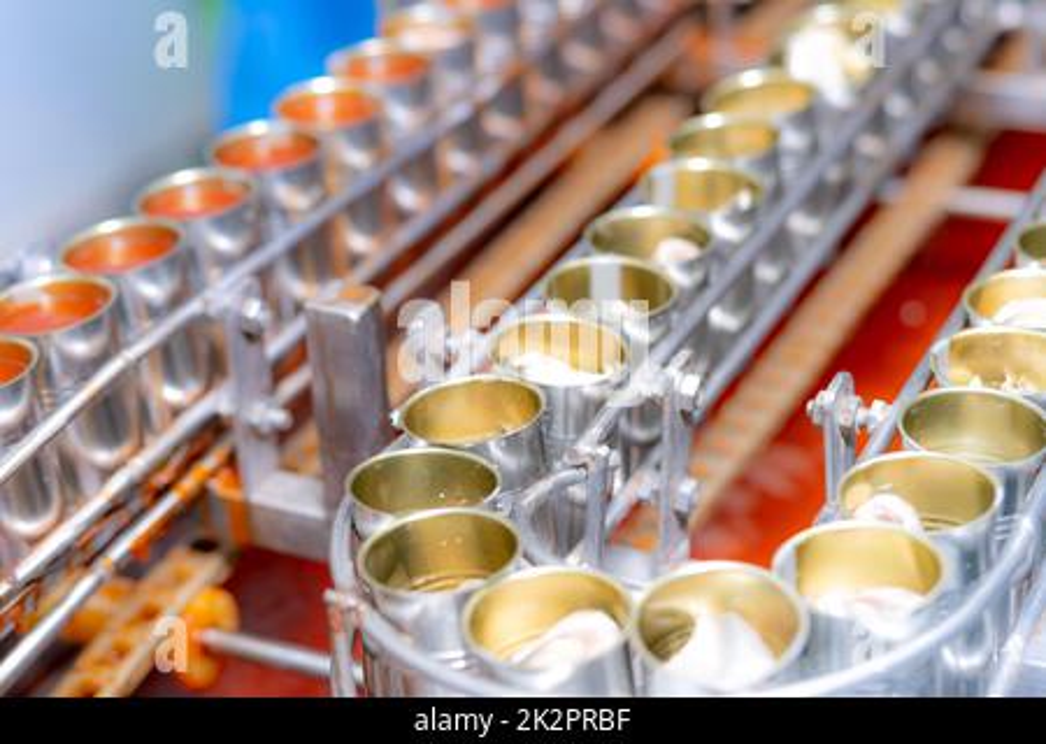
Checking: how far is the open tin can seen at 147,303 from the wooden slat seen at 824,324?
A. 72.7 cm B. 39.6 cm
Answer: B
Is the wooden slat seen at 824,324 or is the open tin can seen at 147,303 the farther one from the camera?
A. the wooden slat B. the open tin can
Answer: A
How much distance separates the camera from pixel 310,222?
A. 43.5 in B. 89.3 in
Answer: A
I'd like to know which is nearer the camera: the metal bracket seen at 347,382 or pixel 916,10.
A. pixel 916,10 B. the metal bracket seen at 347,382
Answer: B
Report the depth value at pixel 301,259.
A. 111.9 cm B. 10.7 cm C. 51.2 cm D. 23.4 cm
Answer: A
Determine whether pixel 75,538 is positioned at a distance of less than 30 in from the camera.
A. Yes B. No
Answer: B
